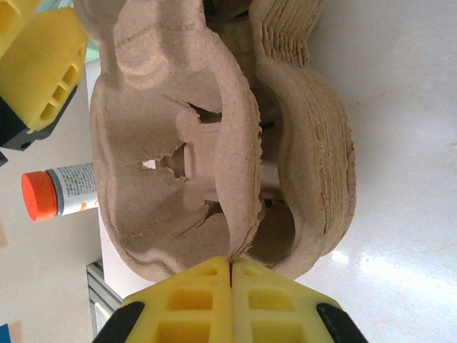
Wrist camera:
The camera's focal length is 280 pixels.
From the viewpoint of someone looking back toward the camera, is the orange-capped bottle at (58, 193) right of the top carrier at (178, 143)?
a) no
b) yes
Answer:
b) yes
Would a gripper starting at the right edge of the image have more or less risk of hitting the orange-capped bottle at (58, 193) than one at the left edge?
a) more
b) less
Answer:
b) less
In the OpenGL convention, where the camera looks down the negative z axis, which object has the more negative z value, the orange-capped bottle at (58, 193) or the top carrier at (178, 143)?
a) the orange-capped bottle
b) the top carrier
Answer:
a) the orange-capped bottle
